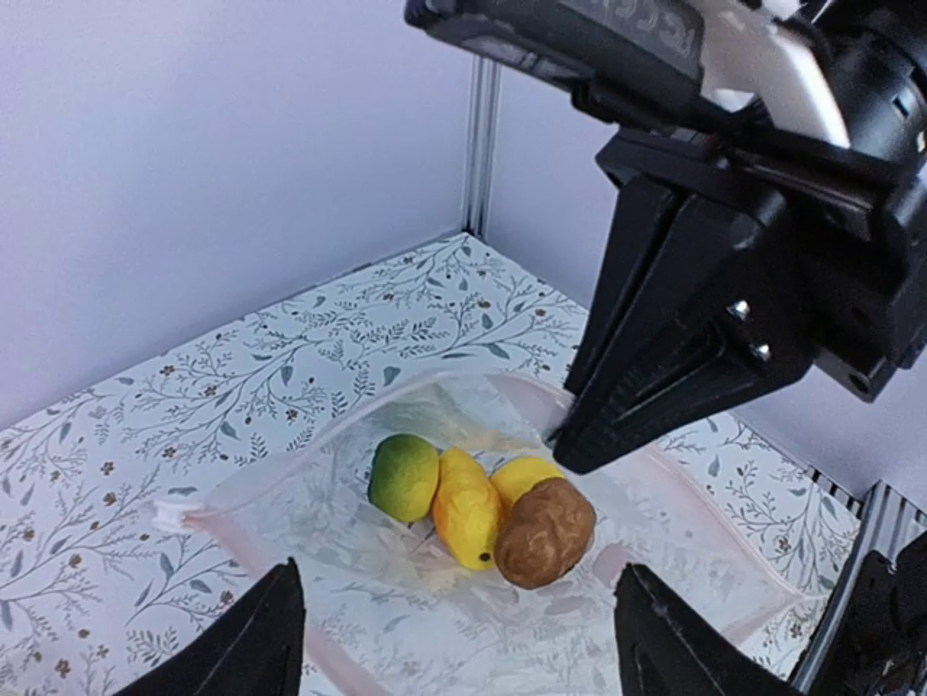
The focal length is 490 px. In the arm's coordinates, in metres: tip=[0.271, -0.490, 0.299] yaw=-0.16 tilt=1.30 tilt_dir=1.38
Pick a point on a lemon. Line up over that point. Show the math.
Lemon: pixel (522, 473)
Going straight down, the gripper lands: below the image
Error right in the image ≈ 0.074 m
Error up in the image ≈ 0.196 m
Image right, in the arm's axes = (cos(yaw), sin(yaw)) = (cos(-0.16), sin(-0.16)) = (0.987, -0.159)
Image up, in the arm's axes = (-sin(yaw), cos(yaw)) = (0.159, 0.987)
Move = error right × image right + error up × image up = 0.074 × (0.987, -0.159) + 0.196 × (0.159, 0.987) = (0.104, 0.182) m
Goal = tip + move = (0.271, -0.490) + (0.104, 0.182) = (0.375, -0.308) m
Distance to move = √(0.104² + 0.182²) = 0.210 m
Lined up to begin with (within 0.02 m)? 0.210 ≥ 0.02, so no
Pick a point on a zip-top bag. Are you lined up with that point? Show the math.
Zip-top bag: pixel (275, 508)
Going straight down, the gripper lands: below the image
Error right in the image ≈ -0.141 m
Error up in the image ≈ 0.173 m
Image right, in the arm's axes = (cos(yaw), sin(yaw)) = (cos(-0.16), sin(-0.16)) = (0.987, -0.159)
Image up, in the arm's axes = (-sin(yaw), cos(yaw)) = (0.159, 0.987)
Move = error right × image right + error up × image up = -0.141 × (0.987, -0.159) + 0.173 × (0.159, 0.987) = (-0.112, 0.193) m
Goal = tip + move = (0.271, -0.490) + (-0.112, 0.193) = (0.159, -0.297) m
Distance to move = √((-0.112)² + 0.193²) = 0.223 m
Lined up (within 0.02 m)? 0.223 ≥ 0.02, so no
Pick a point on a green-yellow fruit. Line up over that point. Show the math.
Green-yellow fruit: pixel (403, 474)
Going straight down, the gripper lands: below the image
Error right in the image ≈ -0.026 m
Error up in the image ≈ 0.185 m
Image right, in the arm's axes = (cos(yaw), sin(yaw)) = (cos(-0.16), sin(-0.16)) = (0.987, -0.159)
Image up, in the arm's axes = (-sin(yaw), cos(yaw)) = (0.159, 0.987)
Move = error right × image right + error up × image up = -0.026 × (0.987, -0.159) + 0.185 × (0.159, 0.987) = (0.004, 0.187) m
Goal = tip + move = (0.271, -0.490) + (0.004, 0.187) = (0.275, -0.303) m
Distance to move = √(0.004² + 0.187²) = 0.187 m
Lined up to begin with (within 0.02 m)? 0.187 ≥ 0.02, so no
